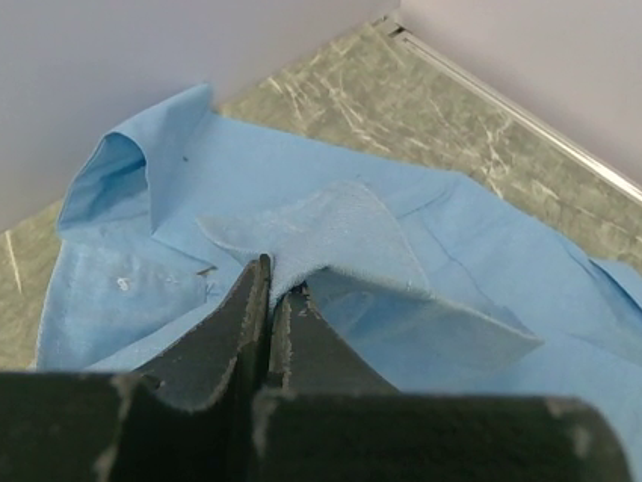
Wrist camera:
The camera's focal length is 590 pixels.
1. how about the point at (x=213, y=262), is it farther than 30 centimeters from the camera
Yes.
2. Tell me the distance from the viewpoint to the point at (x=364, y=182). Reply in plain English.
It's 57.8 centimeters away.
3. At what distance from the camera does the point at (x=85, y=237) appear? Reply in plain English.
Estimated at 49.4 centimeters.
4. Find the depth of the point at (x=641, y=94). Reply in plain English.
Depth: 59.9 centimeters.
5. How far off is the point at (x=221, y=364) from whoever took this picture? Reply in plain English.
I'd estimate 8.4 centimeters.
